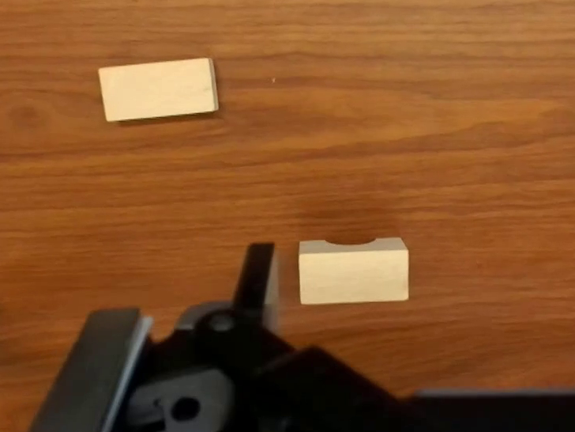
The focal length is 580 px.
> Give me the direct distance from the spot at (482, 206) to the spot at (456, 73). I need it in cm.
8.1 centimeters
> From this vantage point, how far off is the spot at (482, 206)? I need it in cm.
34.1 centimeters
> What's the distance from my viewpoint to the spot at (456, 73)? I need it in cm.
32.4 centimeters
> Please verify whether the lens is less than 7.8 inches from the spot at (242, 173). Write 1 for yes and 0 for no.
0
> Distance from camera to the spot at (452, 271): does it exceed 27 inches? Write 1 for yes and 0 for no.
0
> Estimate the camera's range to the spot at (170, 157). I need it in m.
0.347 meters
